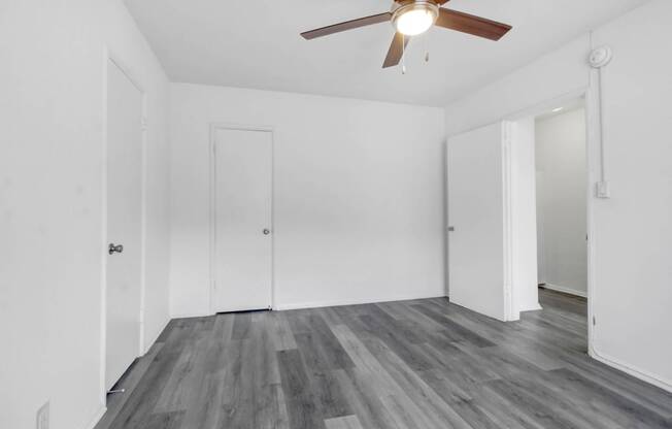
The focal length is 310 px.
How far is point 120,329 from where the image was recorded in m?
2.07

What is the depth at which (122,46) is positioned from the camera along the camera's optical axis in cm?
209

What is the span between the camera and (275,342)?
274cm

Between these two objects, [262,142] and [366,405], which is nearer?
[366,405]

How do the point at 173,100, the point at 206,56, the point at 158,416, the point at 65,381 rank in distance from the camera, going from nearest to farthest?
the point at 65,381
the point at 158,416
the point at 206,56
the point at 173,100

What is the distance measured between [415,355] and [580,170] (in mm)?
3676

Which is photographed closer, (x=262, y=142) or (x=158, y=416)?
(x=158, y=416)

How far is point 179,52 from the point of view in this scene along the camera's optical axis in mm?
2748

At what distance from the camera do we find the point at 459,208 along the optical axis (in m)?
3.80

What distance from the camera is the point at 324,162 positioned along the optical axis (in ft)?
12.4

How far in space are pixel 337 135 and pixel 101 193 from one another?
2605 millimetres

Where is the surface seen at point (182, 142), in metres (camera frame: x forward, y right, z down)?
(3.38, -1.67, -0.78)

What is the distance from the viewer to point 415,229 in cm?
413

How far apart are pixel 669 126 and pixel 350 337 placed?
277 centimetres

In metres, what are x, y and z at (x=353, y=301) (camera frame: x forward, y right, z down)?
(3.87, 0.21, 1.09)

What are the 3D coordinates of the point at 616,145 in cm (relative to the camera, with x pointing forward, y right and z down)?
(228, 207, -50)

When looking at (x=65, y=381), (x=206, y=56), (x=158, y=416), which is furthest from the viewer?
(x=206, y=56)

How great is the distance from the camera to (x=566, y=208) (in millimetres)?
4461

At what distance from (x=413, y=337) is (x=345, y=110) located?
2.70m

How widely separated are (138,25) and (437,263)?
13.2 ft

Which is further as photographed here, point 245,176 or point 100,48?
point 245,176

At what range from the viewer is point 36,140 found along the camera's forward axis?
1229 millimetres

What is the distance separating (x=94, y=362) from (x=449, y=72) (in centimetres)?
370
